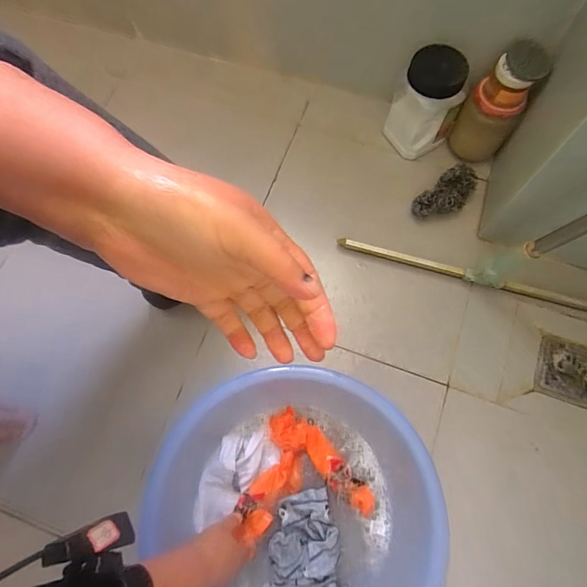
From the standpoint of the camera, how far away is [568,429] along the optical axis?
60.6 cm

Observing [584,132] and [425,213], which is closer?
[584,132]

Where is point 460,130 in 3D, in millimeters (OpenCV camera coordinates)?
(296, -289, 697)

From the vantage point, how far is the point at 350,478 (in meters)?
0.567

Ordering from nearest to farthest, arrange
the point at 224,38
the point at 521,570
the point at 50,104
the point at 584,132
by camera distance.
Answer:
the point at 50,104 → the point at 584,132 → the point at 521,570 → the point at 224,38

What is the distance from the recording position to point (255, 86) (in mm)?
870

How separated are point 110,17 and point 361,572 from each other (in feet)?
3.843

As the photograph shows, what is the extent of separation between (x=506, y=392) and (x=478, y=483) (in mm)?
149

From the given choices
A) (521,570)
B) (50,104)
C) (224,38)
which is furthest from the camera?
(224,38)

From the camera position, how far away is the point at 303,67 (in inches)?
32.19

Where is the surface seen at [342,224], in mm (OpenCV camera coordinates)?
(91, -129, 731)

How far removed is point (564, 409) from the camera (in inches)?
24.37

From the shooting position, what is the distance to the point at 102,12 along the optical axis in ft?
2.897

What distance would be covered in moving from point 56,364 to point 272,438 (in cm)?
38.1

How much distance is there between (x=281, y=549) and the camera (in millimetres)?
534

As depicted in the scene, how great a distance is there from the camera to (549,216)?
60.2cm

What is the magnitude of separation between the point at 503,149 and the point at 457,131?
0.276 ft

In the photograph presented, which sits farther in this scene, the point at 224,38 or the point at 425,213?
the point at 224,38

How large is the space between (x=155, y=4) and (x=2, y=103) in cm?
85.8

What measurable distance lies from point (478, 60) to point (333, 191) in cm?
34.7

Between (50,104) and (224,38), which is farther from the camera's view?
(224,38)

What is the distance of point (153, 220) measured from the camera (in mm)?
186

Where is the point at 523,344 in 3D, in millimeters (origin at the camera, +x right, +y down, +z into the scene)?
(383, 85, 654)
